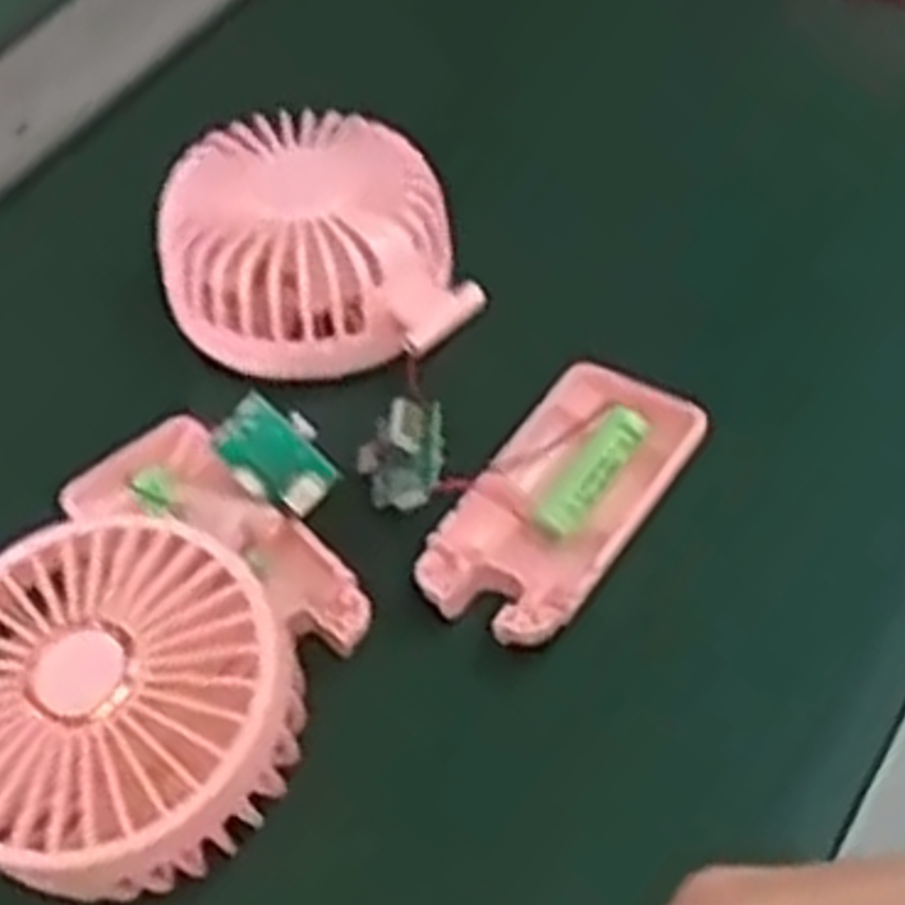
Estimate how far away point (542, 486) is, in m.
0.459
